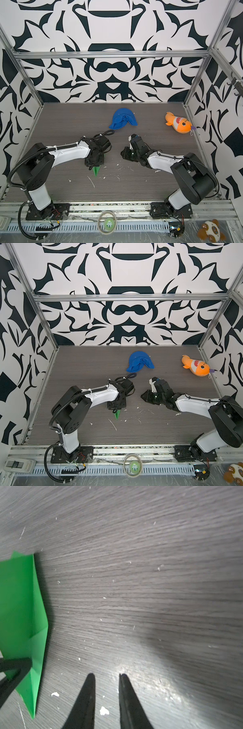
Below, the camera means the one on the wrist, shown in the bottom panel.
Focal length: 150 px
the plane at [11, 601] ahead of fingertips along the gripper's axis = 10.2 cm
left or right from the jaws to the plane at [11, 601] = Left
